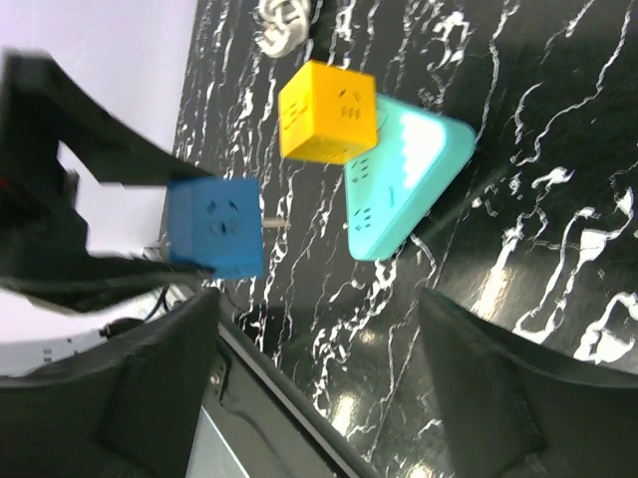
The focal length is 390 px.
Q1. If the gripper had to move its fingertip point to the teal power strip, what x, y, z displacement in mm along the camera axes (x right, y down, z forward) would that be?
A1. (56, -66, 145)

